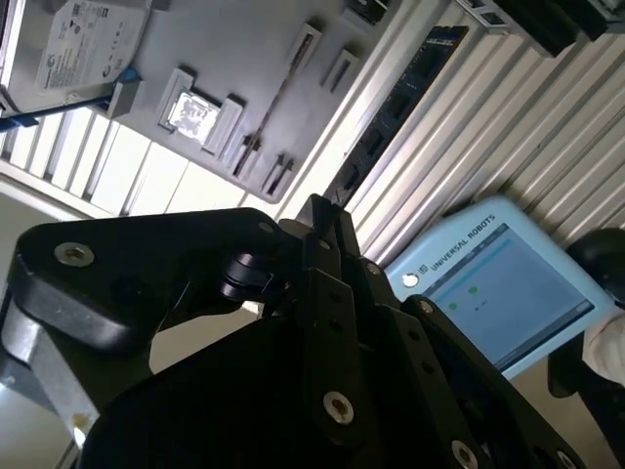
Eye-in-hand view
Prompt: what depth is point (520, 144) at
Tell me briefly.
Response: The depth of point (520, 144) is 372 millimetres.

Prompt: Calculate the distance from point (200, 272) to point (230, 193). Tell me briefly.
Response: In the real scene, point (200, 272) and point (230, 193) are separated by 307 millimetres, point to point.

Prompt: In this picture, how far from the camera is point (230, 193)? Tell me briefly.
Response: In this image, the depth of point (230, 193) is roughly 394 millimetres.

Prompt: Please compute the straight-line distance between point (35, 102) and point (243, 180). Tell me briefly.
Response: The distance separating point (35, 102) and point (243, 180) is roughly 180 millimetres.

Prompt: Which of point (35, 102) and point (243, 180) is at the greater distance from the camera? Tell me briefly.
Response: Ranking point (35, 102) and point (243, 180) by depth, the farther comes out as point (243, 180).

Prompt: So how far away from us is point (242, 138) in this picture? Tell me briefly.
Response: From where the picture was taken, point (242, 138) is about 359 millimetres away.

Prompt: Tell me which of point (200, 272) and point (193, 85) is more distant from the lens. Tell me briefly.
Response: Of point (200, 272) and point (193, 85), the one with the larger depth is point (193, 85).

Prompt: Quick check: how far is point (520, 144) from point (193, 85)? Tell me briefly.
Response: Between point (520, 144) and point (193, 85), the distance is 311 millimetres.

